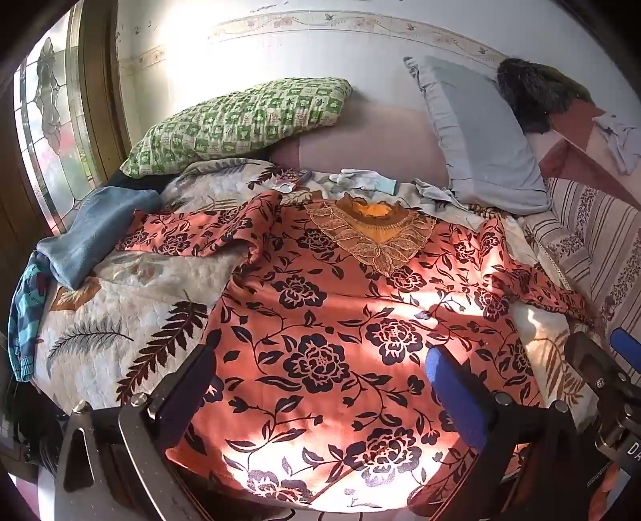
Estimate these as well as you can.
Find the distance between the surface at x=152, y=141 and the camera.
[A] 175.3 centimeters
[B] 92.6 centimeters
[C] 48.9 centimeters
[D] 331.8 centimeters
[C] 48.9 centimeters
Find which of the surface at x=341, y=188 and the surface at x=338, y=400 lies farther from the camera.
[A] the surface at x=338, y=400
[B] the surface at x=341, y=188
[B] the surface at x=341, y=188
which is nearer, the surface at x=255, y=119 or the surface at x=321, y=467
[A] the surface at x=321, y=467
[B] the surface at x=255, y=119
[A] the surface at x=321, y=467
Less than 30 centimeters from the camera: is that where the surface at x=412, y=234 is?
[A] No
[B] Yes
[A] No
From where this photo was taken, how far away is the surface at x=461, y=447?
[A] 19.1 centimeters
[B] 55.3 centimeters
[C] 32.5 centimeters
[A] 19.1 centimeters
